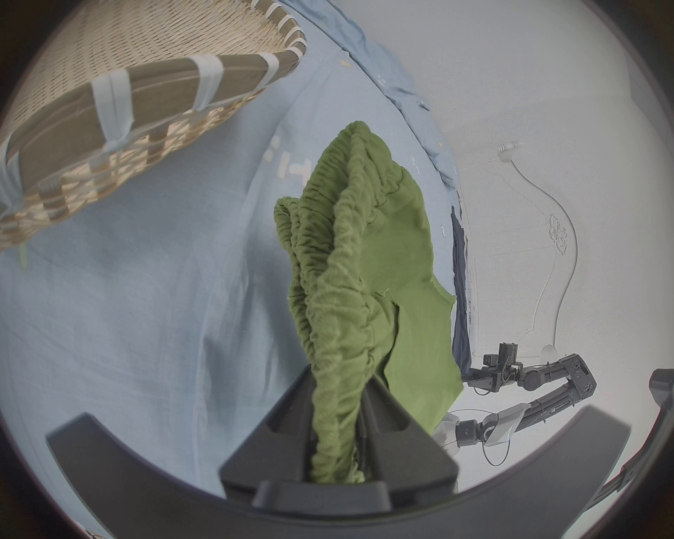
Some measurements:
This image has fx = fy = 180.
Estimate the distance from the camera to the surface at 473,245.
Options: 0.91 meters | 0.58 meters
0.91 meters
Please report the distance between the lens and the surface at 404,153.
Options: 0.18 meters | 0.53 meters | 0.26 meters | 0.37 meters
0.37 meters
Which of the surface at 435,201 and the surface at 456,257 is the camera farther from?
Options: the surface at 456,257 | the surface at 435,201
the surface at 456,257
